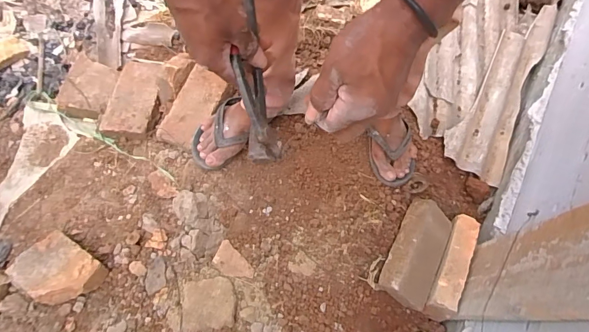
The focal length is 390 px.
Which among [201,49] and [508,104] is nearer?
[201,49]

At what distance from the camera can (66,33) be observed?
1053mm

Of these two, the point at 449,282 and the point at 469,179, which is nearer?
the point at 449,282

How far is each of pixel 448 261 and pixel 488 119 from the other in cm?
40.7

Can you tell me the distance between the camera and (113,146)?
829 millimetres

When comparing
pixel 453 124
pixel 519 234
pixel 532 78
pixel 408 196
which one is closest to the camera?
pixel 519 234

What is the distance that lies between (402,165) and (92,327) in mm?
673

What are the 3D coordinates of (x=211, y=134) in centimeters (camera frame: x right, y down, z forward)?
(-17.4, -6.7, 81.4)

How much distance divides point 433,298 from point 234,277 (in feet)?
1.258

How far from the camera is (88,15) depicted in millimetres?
1076

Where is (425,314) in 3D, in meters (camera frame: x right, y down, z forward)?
(0.266, 0.301, 0.785)

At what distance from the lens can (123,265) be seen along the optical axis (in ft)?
2.327

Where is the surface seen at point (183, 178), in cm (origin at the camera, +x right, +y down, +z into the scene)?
(-22.8, 2.6, 79.8)

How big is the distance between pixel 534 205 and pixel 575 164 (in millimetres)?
102

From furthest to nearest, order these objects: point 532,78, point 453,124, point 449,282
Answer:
point 532,78
point 453,124
point 449,282

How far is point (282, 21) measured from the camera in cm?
62.1

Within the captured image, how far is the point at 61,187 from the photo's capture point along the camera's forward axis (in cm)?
80.2

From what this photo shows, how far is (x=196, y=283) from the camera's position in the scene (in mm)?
690

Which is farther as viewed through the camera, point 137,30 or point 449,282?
point 137,30

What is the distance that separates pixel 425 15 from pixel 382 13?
0.105 ft

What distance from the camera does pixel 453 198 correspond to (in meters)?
0.926

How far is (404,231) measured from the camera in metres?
0.793

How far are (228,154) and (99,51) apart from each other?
49.5 cm
